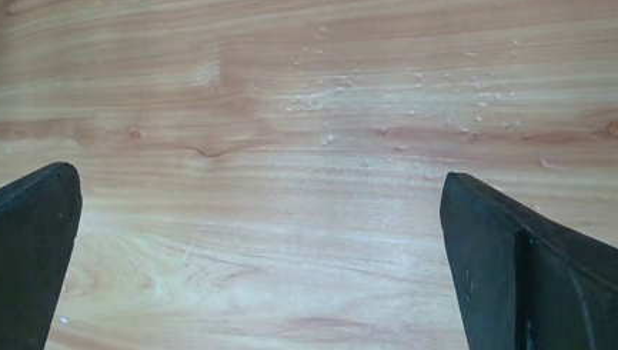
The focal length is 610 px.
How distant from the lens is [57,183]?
132mm

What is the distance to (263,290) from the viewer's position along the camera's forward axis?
0.331 metres

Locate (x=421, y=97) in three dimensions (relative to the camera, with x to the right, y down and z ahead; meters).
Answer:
(0.051, -0.036, 0.280)

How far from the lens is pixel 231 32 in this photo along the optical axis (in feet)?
1.091

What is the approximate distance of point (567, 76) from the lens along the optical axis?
24.9 centimetres

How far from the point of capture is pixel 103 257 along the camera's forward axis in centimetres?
39.3

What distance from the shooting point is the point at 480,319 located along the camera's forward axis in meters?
0.123

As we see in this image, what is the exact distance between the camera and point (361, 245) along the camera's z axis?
0.300 meters

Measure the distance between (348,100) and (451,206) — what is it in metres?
0.165

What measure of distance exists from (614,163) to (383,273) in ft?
0.364

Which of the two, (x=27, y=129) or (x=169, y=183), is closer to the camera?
(x=169, y=183)

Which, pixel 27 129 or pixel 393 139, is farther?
pixel 27 129

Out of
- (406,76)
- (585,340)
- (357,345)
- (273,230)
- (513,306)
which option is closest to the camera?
(585,340)

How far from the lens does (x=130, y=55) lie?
14.69 inches

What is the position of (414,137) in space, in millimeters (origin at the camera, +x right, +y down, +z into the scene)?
(48, -18, 283)

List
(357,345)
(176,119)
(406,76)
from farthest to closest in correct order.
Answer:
(176,119) > (357,345) > (406,76)

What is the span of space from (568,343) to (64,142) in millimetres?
382

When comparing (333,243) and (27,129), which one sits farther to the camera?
(27,129)

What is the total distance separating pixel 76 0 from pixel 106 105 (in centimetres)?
7.8

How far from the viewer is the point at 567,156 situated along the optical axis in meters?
0.251

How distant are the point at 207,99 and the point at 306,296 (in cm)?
12.0

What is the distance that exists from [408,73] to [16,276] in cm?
20.7

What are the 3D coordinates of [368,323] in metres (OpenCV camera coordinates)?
(0.028, 0.069, 0.301)
